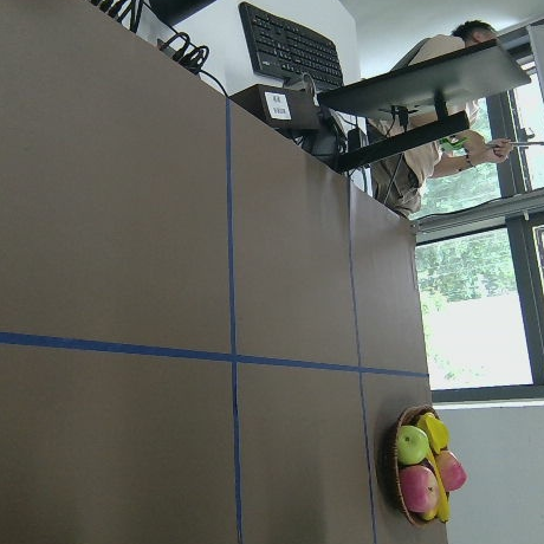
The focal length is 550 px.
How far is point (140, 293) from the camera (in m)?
0.626
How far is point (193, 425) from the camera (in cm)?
66.1
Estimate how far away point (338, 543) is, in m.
0.891
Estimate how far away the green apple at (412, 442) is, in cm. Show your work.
Physical span ≈ 7.3 cm
Endpoints: (412, 426), (412, 464)
Apparent span = 464 − 426 = 38 px
Depth = focal length × physical span ÷ apparent span = 550 × 7.3 ÷ 38 = 105.7 cm
